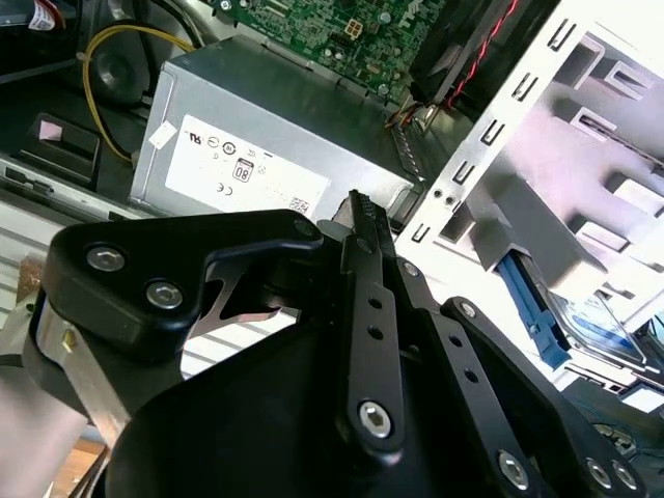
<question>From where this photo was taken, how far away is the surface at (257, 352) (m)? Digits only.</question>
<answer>0.079</answer>
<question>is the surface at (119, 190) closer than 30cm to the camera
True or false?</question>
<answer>true</answer>
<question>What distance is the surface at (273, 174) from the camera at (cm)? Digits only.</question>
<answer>21.3</answer>
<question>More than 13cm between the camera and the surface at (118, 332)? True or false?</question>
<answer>false</answer>
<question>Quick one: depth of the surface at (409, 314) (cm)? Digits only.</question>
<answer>10.8</answer>
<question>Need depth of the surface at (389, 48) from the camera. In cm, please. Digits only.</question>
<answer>30.5</answer>
